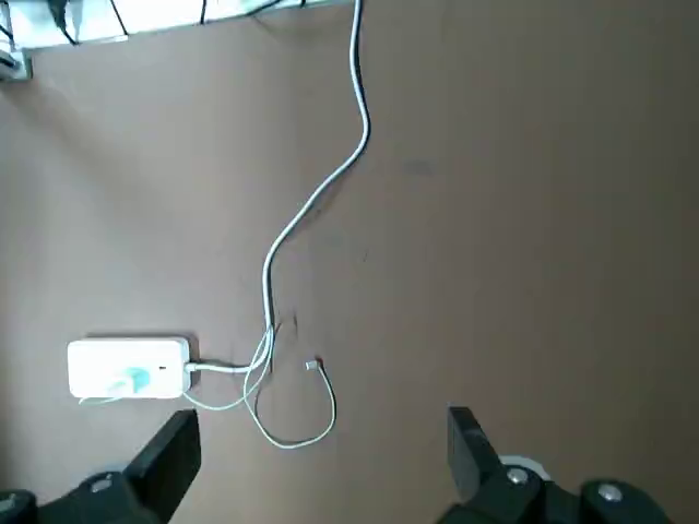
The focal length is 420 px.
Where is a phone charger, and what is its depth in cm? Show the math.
Location: (107, 368)
Endpoints: (129, 338), (129, 397)
Span in the image = 397 - 338 = 59 px
Actual span ≈ 9.1 cm
Depth = focal length · actual span / span in the image = 420 · 9.1 / 59 = 64.8 cm
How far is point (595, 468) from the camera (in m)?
0.62
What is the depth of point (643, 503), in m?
0.09
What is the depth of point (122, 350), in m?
0.64
